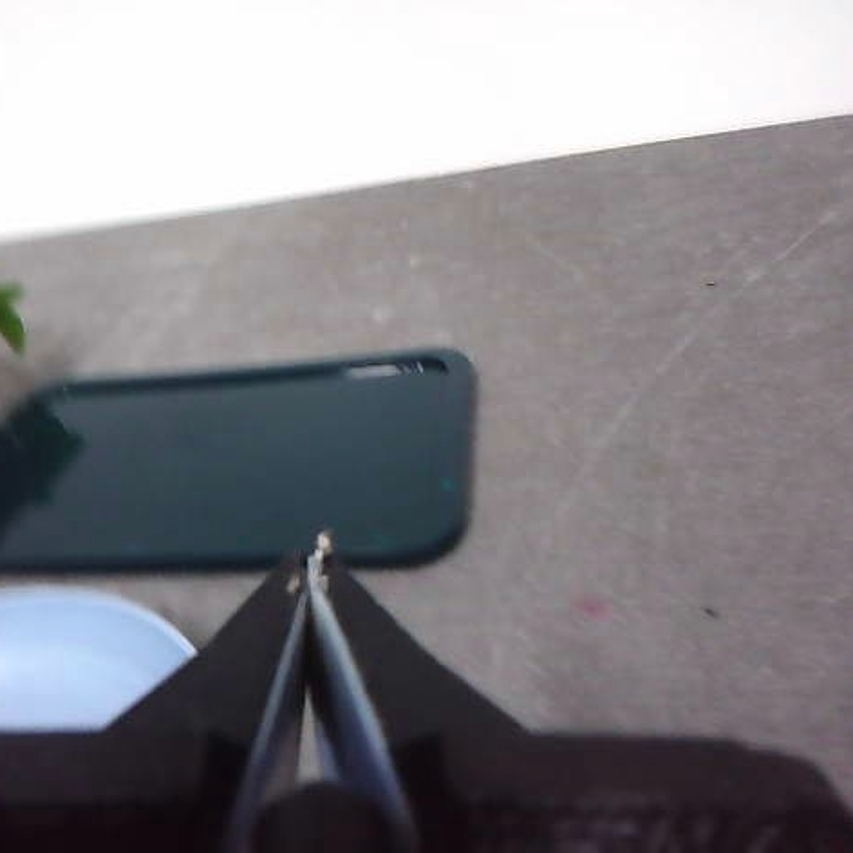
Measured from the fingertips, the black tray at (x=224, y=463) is 27.5 centimeters away.
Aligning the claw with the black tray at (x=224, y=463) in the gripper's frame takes 4.1 centimeters left and 9.2 centimeters down.
